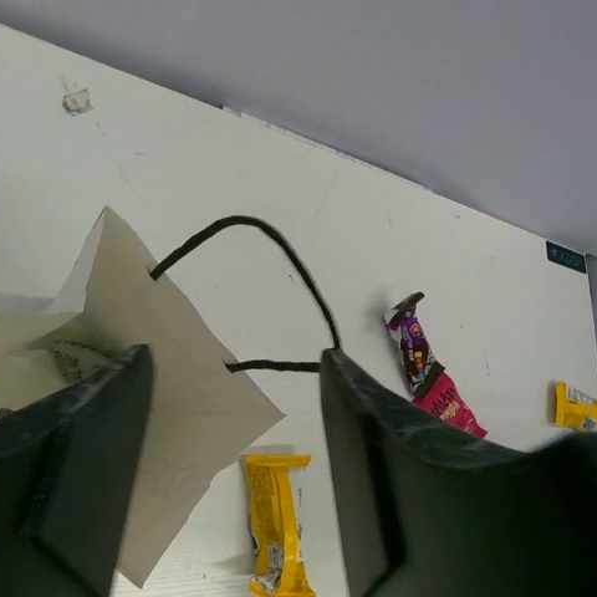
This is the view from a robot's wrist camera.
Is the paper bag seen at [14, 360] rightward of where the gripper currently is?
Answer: No
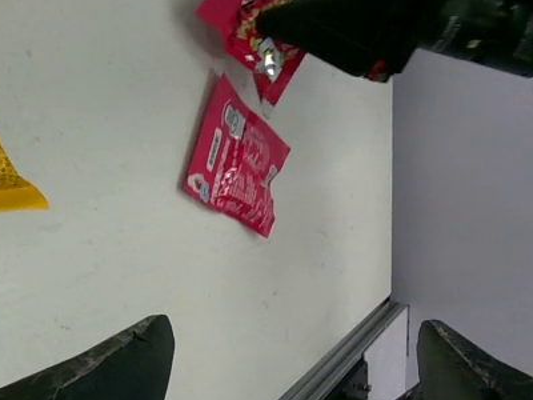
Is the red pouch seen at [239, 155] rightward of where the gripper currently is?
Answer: No
